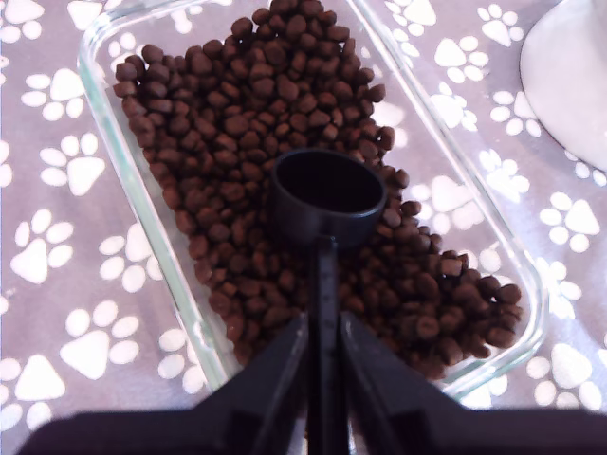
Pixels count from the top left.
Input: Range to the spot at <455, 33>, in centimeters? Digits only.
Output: 26.3
